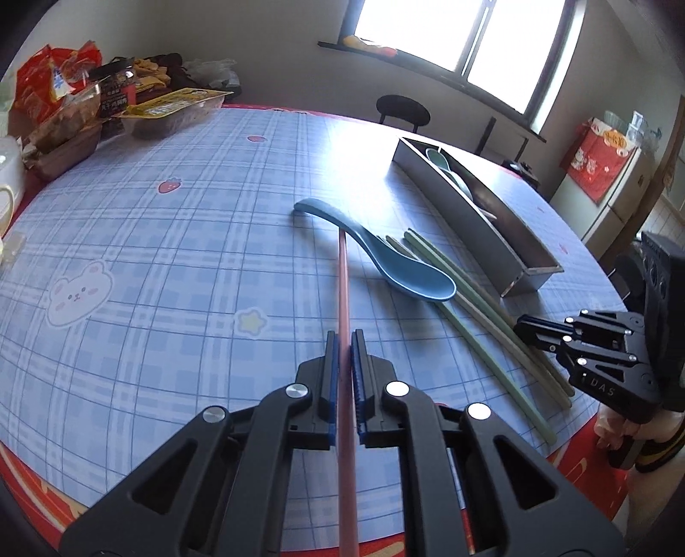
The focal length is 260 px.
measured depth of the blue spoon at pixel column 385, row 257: 19.2 cm
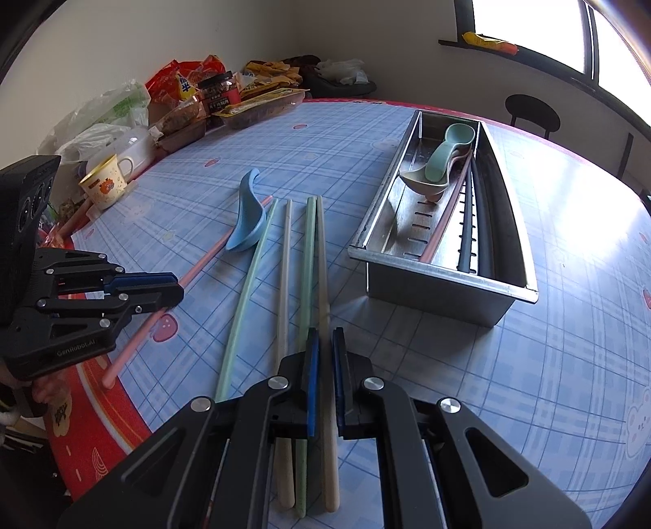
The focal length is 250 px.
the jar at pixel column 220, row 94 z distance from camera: 46.2 cm
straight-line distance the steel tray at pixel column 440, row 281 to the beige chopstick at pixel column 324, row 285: 7.2 cm
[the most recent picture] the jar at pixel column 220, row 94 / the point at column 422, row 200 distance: 56.6 cm
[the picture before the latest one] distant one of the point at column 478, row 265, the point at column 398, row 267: the point at column 478, row 265
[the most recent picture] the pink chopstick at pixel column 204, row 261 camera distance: 19.1 cm
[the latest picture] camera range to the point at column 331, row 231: 19.2 cm
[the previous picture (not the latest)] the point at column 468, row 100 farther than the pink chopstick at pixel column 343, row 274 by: 92.9 cm
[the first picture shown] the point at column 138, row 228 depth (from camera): 16.5 cm
